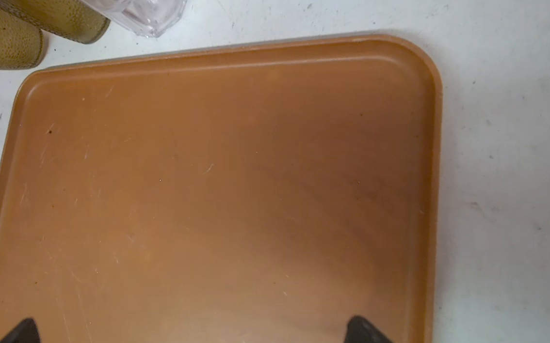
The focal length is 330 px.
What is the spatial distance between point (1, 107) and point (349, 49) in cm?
38.3

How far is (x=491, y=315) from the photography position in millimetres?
186

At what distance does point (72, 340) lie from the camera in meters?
0.242

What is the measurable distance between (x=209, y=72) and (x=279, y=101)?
6.1 cm

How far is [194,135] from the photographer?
23.9 centimetres

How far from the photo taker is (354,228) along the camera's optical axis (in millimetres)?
203

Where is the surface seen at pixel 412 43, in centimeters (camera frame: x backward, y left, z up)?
(-19.7, -7.0, 6.5)

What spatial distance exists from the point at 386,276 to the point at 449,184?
0.055 m

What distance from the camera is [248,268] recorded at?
8.46 inches

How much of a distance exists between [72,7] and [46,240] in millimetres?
200

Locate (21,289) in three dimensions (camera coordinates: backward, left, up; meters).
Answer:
(-0.265, 0.238, -0.107)

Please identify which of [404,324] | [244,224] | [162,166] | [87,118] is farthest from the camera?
[87,118]

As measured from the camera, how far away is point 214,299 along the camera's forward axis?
0.715 feet

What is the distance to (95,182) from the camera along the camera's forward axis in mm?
259

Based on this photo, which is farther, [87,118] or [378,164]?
[87,118]

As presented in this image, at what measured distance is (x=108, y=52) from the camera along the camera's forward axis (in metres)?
0.283

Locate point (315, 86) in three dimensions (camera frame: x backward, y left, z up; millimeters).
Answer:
(-220, -23, 51)

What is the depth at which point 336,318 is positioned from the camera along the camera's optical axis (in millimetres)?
199

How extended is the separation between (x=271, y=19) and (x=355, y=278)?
0.169 meters

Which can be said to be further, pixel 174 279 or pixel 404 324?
pixel 174 279

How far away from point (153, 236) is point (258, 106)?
4.67 inches

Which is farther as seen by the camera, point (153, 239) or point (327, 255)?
point (153, 239)

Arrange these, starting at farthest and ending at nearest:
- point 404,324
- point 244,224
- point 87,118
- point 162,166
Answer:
point 87,118, point 162,166, point 244,224, point 404,324
